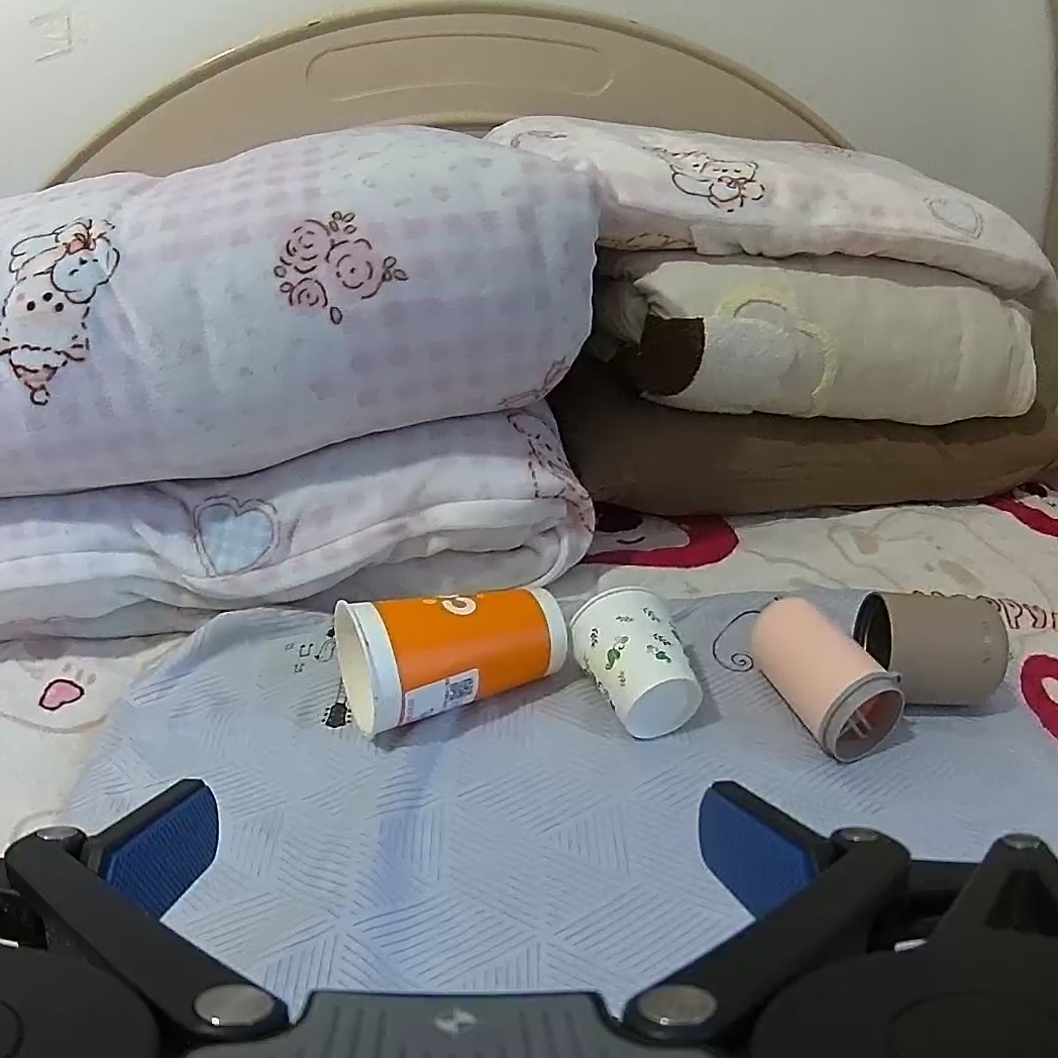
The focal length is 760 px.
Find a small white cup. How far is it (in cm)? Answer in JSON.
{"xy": [635, 658], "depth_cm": 44.7}
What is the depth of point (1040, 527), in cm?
67.0
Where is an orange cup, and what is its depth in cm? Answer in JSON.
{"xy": [451, 658], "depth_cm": 45.2}
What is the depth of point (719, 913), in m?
0.35
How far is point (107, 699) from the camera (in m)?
0.53
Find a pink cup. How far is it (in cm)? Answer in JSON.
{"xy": [826, 683], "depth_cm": 41.5}
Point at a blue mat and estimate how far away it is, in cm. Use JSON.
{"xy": [441, 847], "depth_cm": 40.2}
